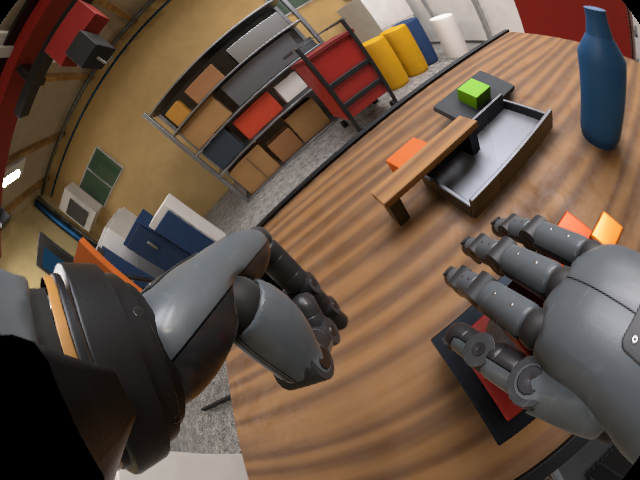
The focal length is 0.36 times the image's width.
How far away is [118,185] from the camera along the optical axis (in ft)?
11.659

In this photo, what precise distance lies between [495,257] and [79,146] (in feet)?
19.839

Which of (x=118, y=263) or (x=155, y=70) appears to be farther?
(x=155, y=70)

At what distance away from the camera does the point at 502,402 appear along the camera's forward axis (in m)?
0.114

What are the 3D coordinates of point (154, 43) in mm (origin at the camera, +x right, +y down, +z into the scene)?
(-2980, -3538, 2329)

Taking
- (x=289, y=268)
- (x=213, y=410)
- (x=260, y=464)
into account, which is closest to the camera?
(x=289, y=268)

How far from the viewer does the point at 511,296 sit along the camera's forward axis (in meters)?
0.081

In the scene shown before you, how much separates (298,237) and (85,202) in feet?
17.962

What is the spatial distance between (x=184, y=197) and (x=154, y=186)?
2.408 feet

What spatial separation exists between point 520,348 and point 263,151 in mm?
3349

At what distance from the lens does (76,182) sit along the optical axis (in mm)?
3007

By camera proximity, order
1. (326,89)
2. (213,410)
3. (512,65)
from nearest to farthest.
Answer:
(512,65) < (213,410) < (326,89)

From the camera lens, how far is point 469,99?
36.8 centimetres

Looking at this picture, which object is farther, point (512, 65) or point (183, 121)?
point (183, 121)

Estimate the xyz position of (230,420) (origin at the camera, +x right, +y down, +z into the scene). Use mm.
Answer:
(-717, 1445, 1372)

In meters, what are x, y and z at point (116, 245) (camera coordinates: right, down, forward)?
(-3.097, 0.084, 2.587)

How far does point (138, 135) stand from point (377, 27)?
15.451 ft

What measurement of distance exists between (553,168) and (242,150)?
126.66 inches

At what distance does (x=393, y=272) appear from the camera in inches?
14.14

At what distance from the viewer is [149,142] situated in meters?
3.405

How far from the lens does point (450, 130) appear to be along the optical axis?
335mm

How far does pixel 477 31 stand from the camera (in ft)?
6.087

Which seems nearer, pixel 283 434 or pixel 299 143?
pixel 283 434
